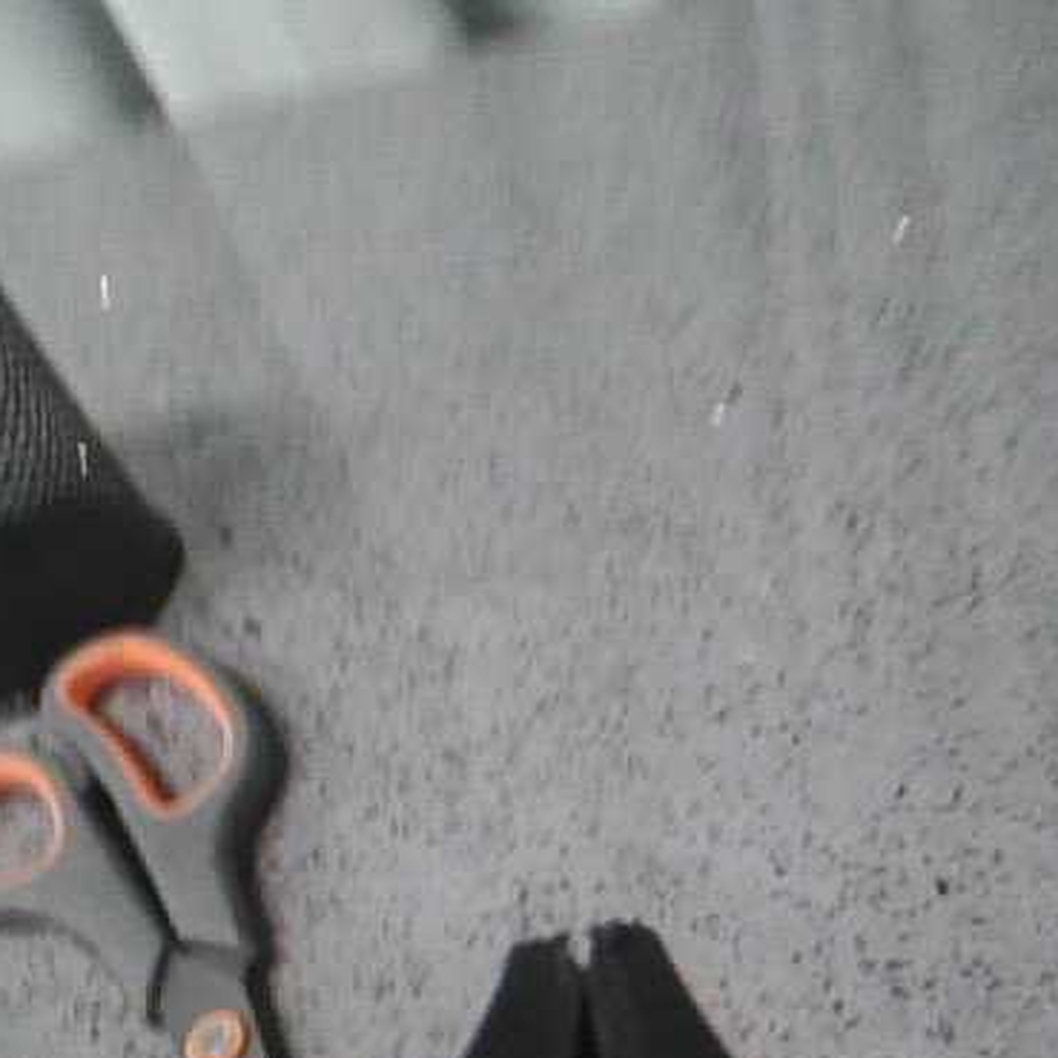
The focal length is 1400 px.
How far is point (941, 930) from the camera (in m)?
0.230
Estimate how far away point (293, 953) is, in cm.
26.5
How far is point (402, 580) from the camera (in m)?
0.330
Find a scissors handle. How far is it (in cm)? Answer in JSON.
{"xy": [190, 832], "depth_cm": 27.8}
